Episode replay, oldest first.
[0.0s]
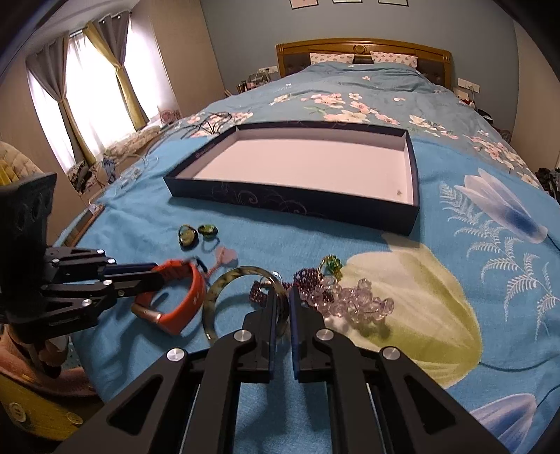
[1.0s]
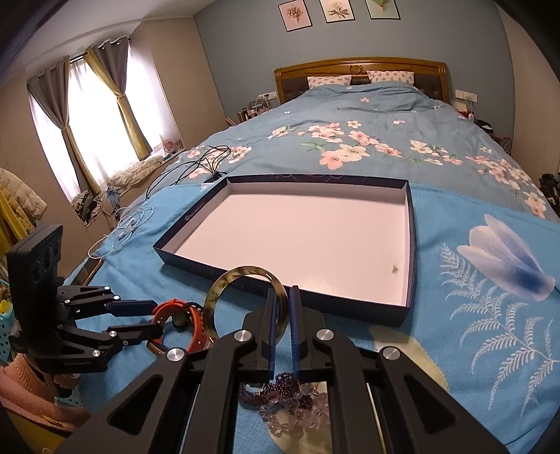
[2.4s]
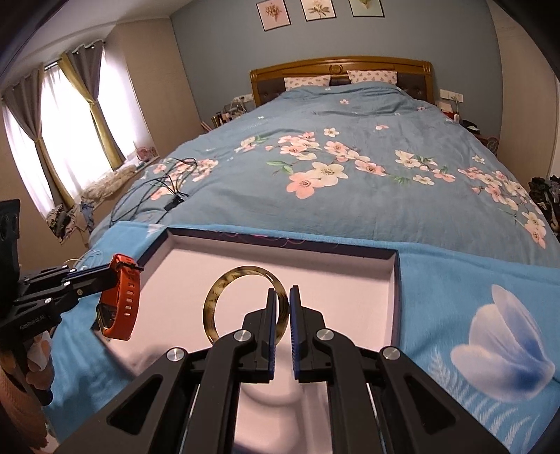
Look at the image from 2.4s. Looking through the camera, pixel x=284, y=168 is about 48.9 cm away.
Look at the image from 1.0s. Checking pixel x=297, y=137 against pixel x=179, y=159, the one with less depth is pixel x=297, y=137.
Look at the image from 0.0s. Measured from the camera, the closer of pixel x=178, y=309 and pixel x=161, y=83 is pixel x=178, y=309.
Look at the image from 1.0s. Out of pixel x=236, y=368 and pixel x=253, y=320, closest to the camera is pixel x=236, y=368.
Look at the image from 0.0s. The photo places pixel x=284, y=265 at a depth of 16.3 cm.
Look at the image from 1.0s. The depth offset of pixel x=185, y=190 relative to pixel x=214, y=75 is -168.3 cm.
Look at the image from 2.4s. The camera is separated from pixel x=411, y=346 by 13.5 cm.
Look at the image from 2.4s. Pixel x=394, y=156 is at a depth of 58.4 cm.
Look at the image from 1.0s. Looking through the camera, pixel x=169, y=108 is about 183.6 cm away.
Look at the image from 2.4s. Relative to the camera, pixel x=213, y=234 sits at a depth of 25.2 cm.
